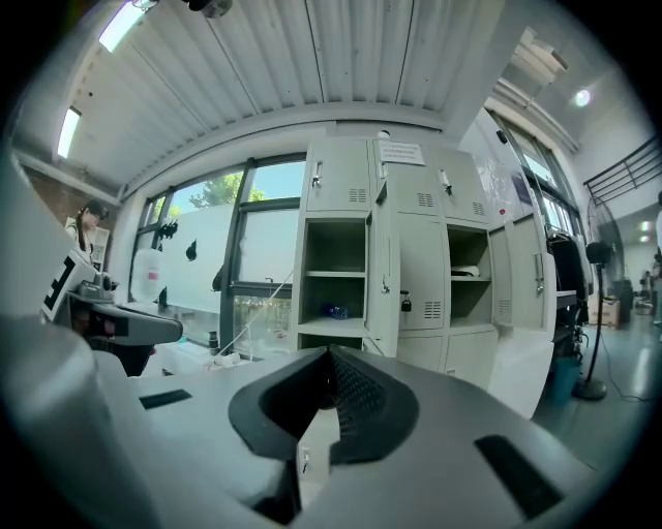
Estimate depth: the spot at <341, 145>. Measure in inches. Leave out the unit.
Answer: 25.3
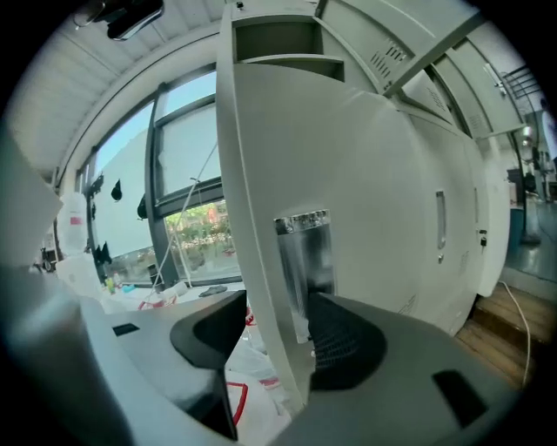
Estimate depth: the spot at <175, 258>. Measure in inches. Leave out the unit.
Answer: 37.1
